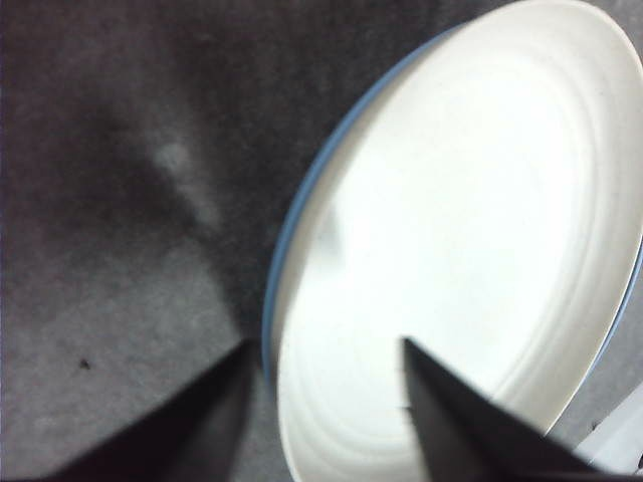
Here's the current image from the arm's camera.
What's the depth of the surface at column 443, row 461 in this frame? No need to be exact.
The surface at column 443, row 461 sits about 90mm away.
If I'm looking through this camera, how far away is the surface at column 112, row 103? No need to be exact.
124mm from the camera.
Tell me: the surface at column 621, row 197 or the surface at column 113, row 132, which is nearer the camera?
The surface at column 113, row 132.
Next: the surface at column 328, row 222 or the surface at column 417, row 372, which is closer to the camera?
The surface at column 417, row 372 is closest.
